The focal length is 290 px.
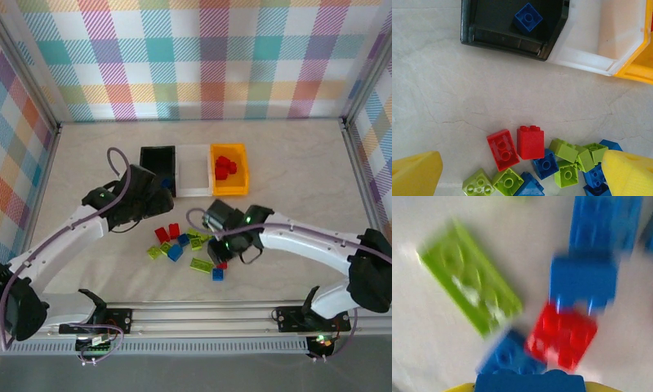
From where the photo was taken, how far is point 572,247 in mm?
146

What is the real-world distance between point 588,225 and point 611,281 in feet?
0.10

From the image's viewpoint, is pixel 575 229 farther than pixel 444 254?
No

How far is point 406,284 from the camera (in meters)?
0.19

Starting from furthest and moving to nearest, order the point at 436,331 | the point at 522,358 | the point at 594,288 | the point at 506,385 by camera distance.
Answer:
1. the point at 436,331
2. the point at 522,358
3. the point at 594,288
4. the point at 506,385

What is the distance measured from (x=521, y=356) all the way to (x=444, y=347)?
0.06 meters

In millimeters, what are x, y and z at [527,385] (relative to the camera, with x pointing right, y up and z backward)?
(1, -24, -76)

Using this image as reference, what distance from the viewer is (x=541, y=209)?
163mm

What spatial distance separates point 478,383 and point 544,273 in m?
0.10

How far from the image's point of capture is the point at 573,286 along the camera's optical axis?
0.460 feet

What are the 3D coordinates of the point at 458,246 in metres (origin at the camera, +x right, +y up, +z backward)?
(-0.037, 0.027, -0.165)

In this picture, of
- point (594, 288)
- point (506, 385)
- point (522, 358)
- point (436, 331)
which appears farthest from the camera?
point (436, 331)

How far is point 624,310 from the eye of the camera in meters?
0.17

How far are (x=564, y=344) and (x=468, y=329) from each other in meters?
0.07

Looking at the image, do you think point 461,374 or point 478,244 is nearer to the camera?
point 478,244

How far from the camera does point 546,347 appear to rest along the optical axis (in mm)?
159

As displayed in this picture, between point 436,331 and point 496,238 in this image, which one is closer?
point 496,238

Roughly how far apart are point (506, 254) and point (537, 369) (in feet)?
0.23

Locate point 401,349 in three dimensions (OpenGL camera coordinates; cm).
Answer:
(-8.5, -3.8, -20.1)

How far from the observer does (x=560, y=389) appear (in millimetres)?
75

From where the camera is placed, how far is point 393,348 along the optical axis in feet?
0.66

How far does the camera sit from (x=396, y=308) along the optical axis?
19.5 centimetres
